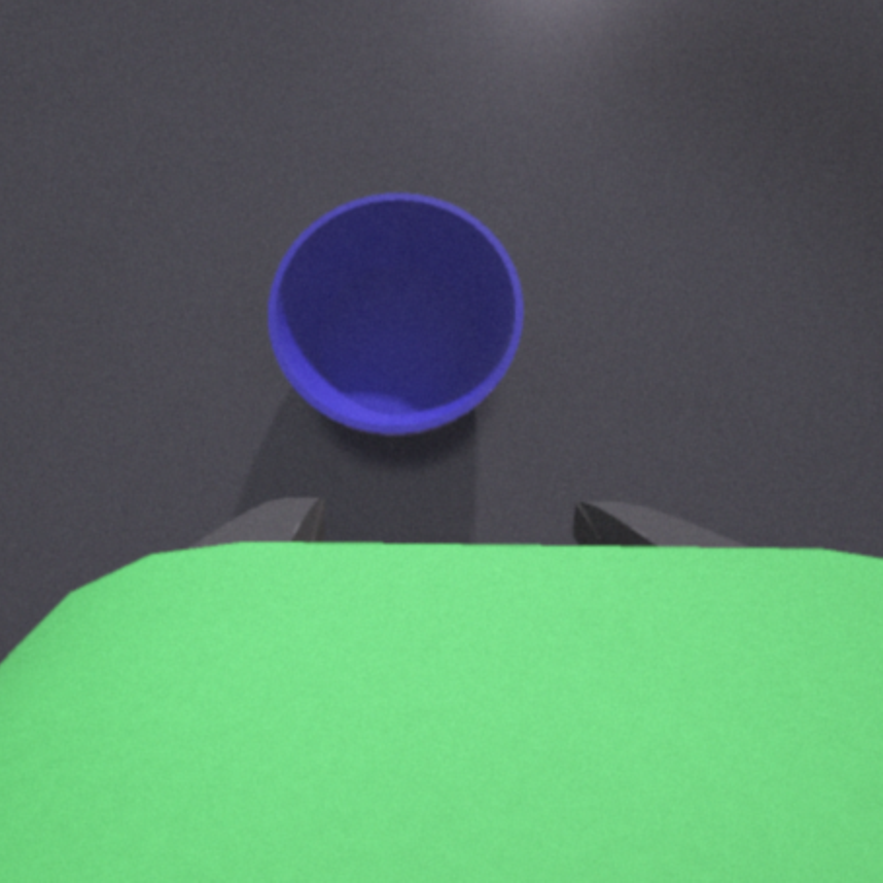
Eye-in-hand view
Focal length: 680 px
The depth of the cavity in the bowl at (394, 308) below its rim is 3.2 centimeters.
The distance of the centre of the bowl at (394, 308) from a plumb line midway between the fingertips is 8.4 centimeters.
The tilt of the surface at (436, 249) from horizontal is 64°.
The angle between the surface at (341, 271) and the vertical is 30°.
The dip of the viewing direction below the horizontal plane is 79°.
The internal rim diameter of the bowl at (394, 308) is 8.5 centimeters.
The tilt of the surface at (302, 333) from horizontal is 64°.
